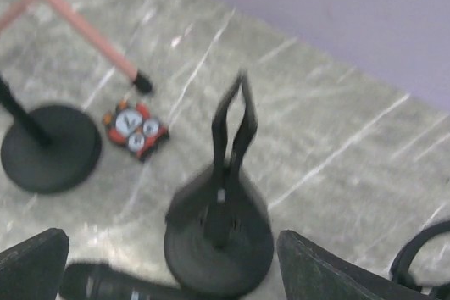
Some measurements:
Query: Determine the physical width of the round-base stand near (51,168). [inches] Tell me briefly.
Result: Approximately 4.5 inches.
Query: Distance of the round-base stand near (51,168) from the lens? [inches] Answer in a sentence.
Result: It's about 15.9 inches away.
